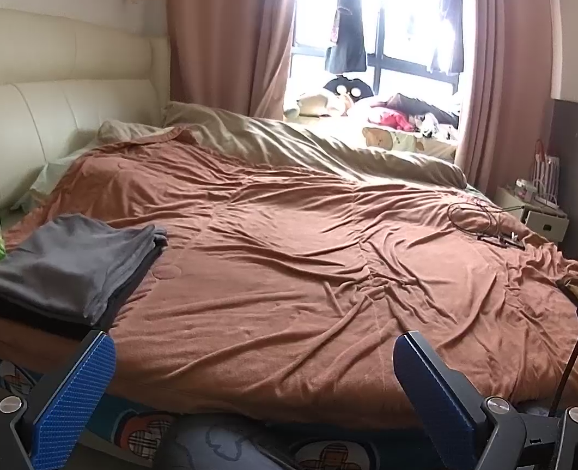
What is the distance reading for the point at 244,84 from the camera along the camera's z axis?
68.48 inches

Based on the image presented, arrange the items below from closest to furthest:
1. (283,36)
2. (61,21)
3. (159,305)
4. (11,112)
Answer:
1. (159,305)
2. (11,112)
3. (61,21)
4. (283,36)

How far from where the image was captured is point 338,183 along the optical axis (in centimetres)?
123.4

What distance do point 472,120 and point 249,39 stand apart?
1390 millimetres

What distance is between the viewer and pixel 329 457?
45.5 cm

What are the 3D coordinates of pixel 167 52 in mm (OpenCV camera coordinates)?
(-676, -1062, 1637)

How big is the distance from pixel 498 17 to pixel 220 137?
6.135ft

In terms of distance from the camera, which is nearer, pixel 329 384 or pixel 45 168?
pixel 329 384

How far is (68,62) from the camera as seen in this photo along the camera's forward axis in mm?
918

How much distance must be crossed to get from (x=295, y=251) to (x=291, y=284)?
15.0 centimetres

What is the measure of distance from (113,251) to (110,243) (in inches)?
1.68

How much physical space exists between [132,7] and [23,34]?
0.97 m

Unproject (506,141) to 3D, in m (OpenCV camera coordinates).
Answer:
(1.405, -0.579, 1.744)

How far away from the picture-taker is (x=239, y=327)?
18.45 inches

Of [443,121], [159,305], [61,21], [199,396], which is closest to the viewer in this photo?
[199,396]

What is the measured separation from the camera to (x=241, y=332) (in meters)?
0.46

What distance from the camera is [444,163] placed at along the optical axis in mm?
1499

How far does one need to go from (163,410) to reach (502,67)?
227.9 centimetres

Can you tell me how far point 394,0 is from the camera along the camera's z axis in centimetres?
197.7

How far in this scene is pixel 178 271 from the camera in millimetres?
594

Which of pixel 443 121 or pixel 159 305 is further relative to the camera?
pixel 443 121

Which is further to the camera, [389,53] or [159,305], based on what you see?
[389,53]

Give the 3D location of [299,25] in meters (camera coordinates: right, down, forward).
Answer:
(0.115, -1.461, 2.023)
